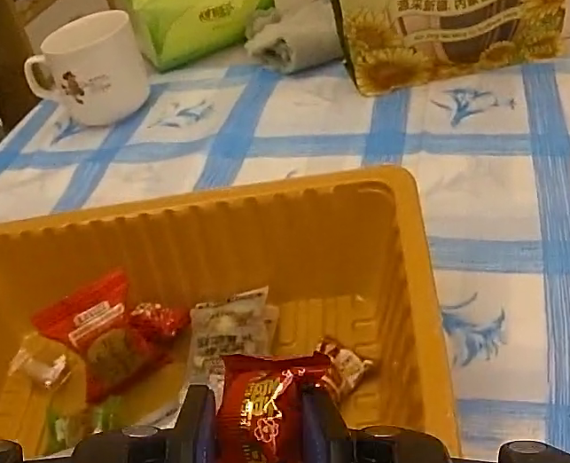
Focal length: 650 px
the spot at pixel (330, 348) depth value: 0.326 m
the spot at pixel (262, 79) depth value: 0.579 m
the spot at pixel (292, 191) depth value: 0.343 m
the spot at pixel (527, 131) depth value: 0.454 m
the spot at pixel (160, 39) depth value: 0.620 m
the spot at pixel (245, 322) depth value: 0.335 m
